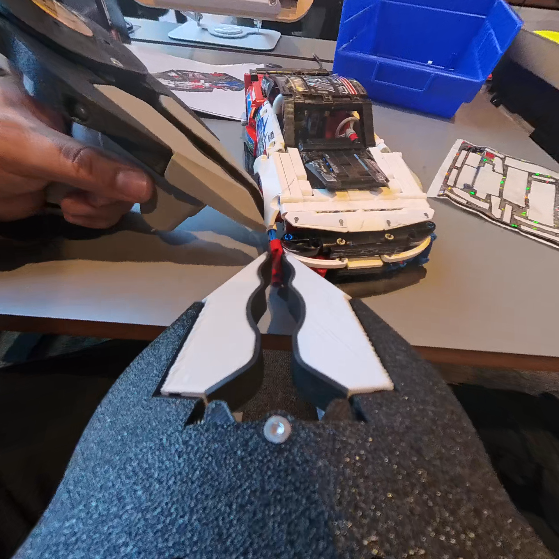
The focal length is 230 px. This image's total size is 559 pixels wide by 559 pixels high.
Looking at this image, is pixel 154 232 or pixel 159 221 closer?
pixel 159 221

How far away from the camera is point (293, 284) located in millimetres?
105

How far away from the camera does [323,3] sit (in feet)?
4.45

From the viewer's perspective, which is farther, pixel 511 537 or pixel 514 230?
pixel 514 230

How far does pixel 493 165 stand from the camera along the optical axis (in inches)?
11.20

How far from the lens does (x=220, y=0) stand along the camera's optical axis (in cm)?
39.8

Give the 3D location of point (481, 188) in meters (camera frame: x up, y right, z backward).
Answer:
(0.098, 0.218, -0.253)

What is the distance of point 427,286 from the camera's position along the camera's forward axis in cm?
17.9

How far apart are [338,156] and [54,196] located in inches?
7.37

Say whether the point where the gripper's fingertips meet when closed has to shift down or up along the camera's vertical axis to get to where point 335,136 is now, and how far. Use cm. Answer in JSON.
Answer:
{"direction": "up", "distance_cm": 9.6}

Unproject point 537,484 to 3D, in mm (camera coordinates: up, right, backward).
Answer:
(-275, 346, -315)

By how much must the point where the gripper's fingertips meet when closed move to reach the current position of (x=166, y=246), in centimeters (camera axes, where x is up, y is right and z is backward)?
(1.2, -8.8, -3.2)

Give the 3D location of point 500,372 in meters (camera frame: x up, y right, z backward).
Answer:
(-0.338, 0.801, -0.849)

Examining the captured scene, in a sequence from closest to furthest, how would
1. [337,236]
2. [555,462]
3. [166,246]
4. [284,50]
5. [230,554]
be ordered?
[230,554] → [337,236] → [166,246] → [555,462] → [284,50]

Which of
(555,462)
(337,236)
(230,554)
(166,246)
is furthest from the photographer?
(555,462)

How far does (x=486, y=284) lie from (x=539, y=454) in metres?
0.35

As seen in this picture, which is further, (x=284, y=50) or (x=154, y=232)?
(x=284, y=50)

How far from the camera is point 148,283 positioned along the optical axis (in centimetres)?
16.5

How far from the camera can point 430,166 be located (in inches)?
10.85

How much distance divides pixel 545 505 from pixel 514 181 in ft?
1.36

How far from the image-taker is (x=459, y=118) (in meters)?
0.36

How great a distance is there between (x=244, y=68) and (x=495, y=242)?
0.46m

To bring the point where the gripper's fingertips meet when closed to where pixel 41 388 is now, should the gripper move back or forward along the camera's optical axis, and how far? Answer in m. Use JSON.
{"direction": "forward", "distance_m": 0.087}

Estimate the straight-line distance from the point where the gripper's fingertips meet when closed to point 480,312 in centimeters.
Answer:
15.1

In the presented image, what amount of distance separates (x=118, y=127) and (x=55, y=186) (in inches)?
3.15

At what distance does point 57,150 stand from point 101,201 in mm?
36

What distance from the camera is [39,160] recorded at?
11.6 centimetres
